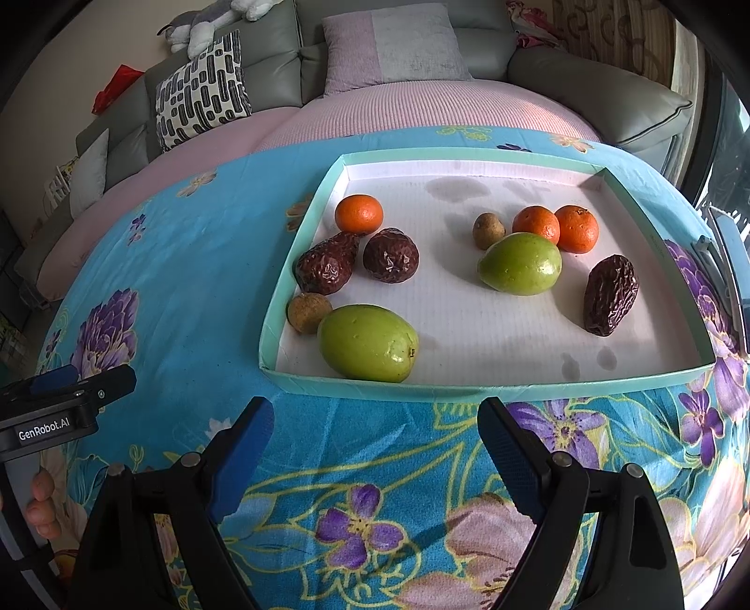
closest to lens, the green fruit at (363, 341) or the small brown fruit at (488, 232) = green fruit
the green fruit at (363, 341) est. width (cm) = 5
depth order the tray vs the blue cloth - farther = tray
